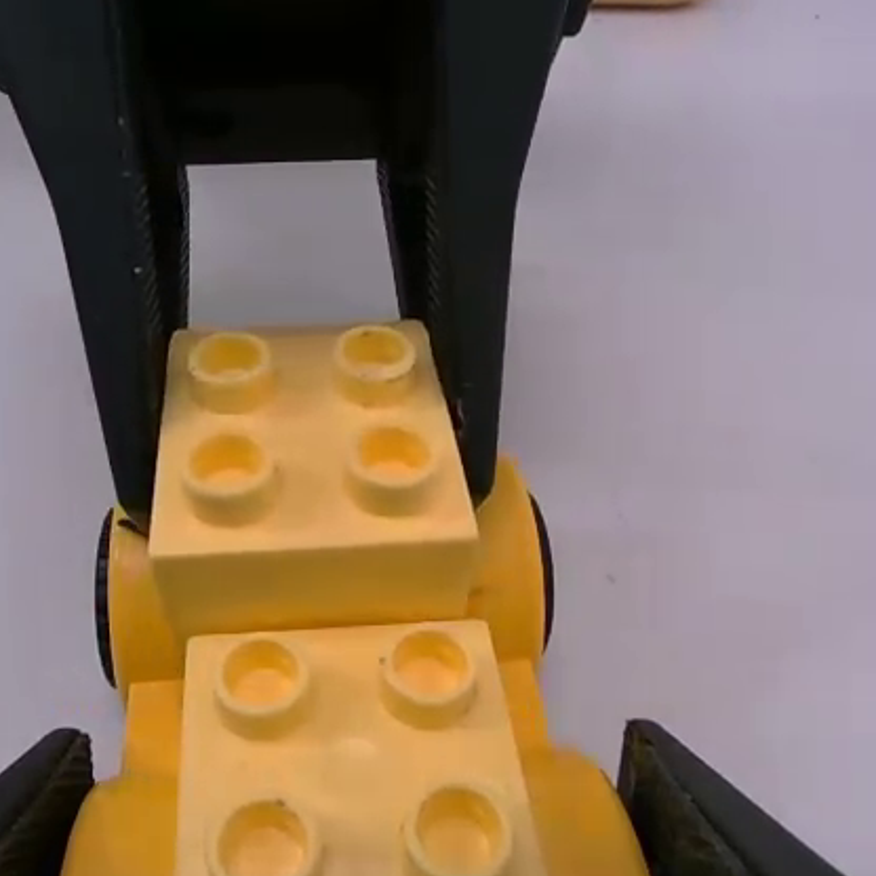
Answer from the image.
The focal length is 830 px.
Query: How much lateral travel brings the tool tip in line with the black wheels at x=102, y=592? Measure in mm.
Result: left by 33 millimetres
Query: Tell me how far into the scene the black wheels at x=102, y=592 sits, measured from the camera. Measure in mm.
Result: 108 millimetres
